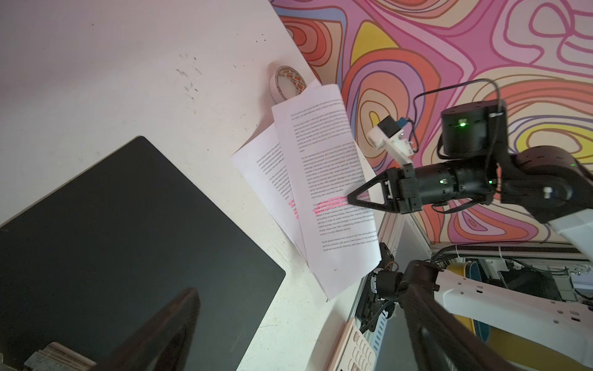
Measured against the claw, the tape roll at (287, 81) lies left.
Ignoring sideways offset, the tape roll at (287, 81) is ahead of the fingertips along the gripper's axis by 434 millimetres.
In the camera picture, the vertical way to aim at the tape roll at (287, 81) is up.
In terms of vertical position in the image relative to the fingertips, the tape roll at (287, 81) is further up.
